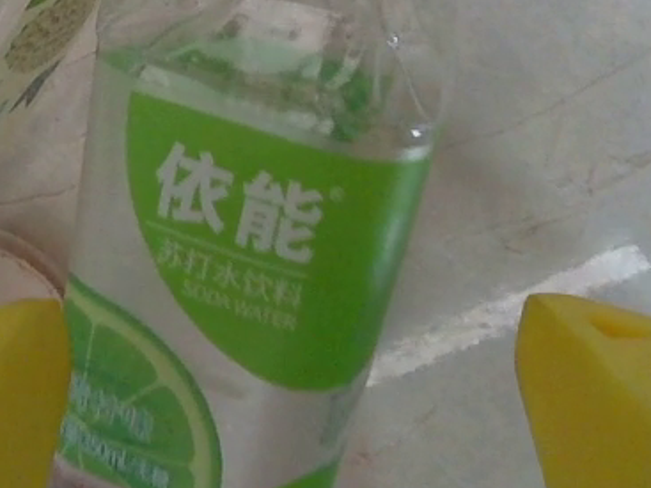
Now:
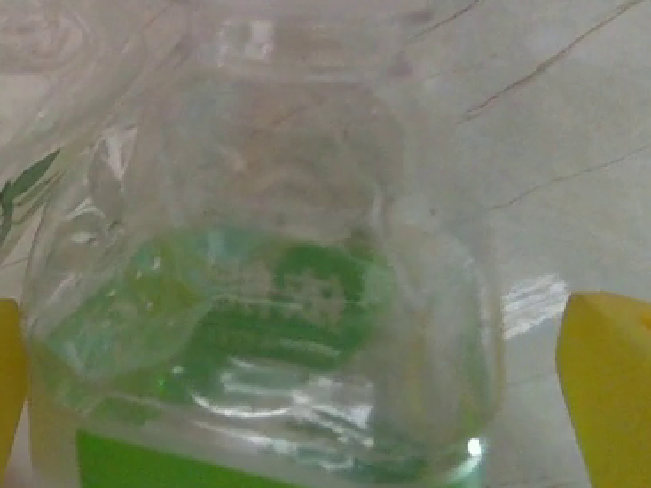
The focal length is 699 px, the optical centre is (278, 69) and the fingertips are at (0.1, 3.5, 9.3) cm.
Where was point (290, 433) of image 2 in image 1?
[282, 98]
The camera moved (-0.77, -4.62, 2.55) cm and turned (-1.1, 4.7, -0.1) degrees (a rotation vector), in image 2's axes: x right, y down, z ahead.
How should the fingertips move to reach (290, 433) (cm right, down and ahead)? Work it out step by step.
Match in image 1: (282, 98)
Lens distortion: small
With the camera's turn undone = (282, 98) rotated by (1.1, -4.7, 0.1) degrees = (225, 85)
Parallax in y = 85 - 433 = -348 px
Pixels from centre = 85 - 69 = 16 px
Depth = (focal length * move down - pixels from centre * move ahead) / parallax = (699 * (-4.62) - 16 * 2.55) / (-348) = (-3229.38 - 40.8) / (-348) = -3270.18 / (-348) = 9.4 cm
Right of the camera = (x - centre x) * depth / focal length = (290 - 278) * 9.4 / 699 = 0.2 cm
Down from the camera = (y - centre y) * depth / focal length = (433 - 69) * 9.4 / 699 = 4.9 cm
Offset = (right, down, depth) - fingertips = (0.2, 4.9, 9.4) - (0.1, 3.5, 9.3) = (0.1, 1.4, 0.1) cm
Would the fingertips close on that exact spot? maybe
